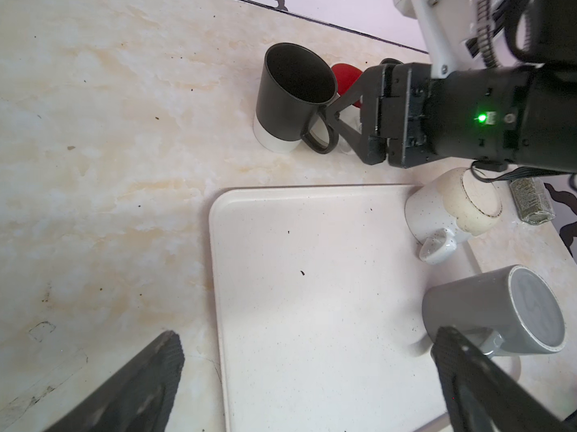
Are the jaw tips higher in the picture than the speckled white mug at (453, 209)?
No

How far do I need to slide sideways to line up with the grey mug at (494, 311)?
Right 18.7 centimeters

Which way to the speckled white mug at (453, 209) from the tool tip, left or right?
Right

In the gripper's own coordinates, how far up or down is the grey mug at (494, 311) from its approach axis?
Down 13.1 centimeters

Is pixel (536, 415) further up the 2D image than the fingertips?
No

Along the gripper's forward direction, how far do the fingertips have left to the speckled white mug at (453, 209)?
23.3 centimeters

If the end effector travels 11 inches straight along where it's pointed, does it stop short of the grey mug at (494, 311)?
No

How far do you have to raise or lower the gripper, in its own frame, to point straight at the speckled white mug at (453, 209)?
Down 8.4 centimeters

